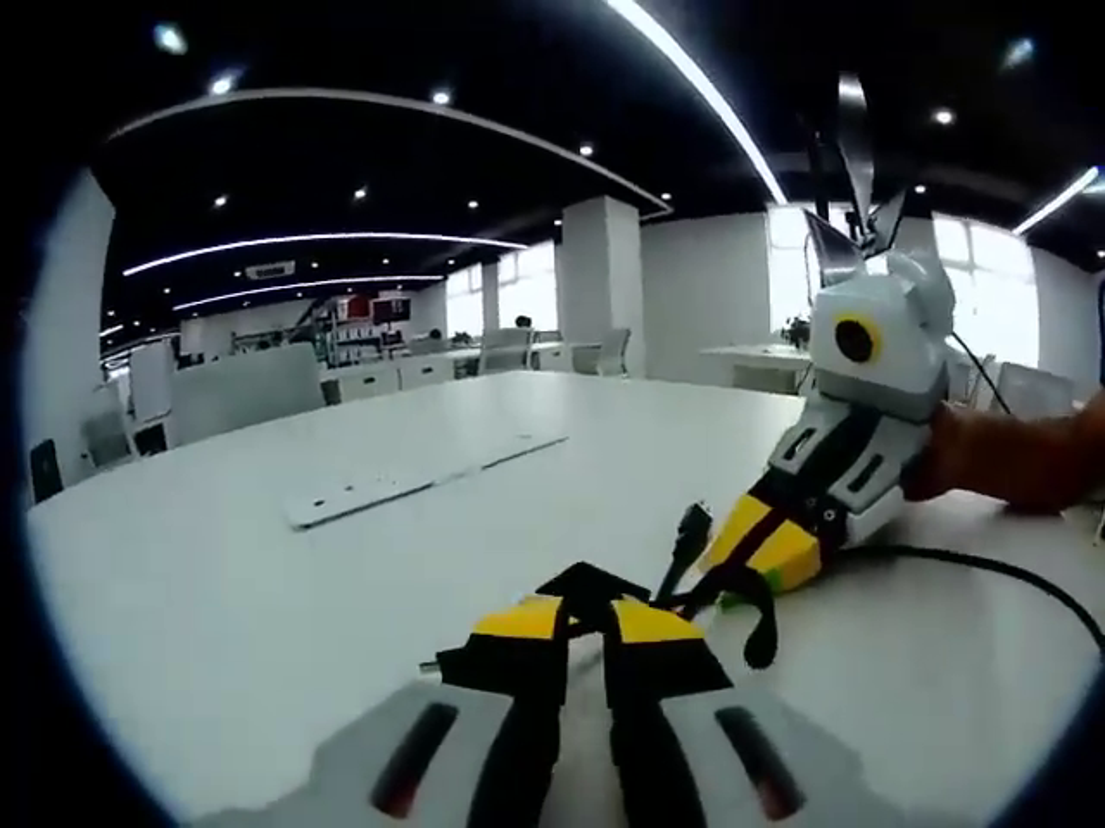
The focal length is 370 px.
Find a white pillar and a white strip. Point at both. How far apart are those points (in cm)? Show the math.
White pillar: pixel (599, 250), depth ≈ 406.9 cm
White strip: pixel (743, 137), depth ≈ 198.3 cm
Difference in the image plane ≈ 104.6 cm
Depth difference = 406.9 - 198.3 = 208.6 cm
Total distance = sqrt(difference in the image plane^2 + depth difference^2) = sqrt(104.6^2 + 208.6^2) = 233.4 cm
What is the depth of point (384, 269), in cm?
528.9
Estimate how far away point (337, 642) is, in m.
0.117
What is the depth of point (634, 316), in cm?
449.4
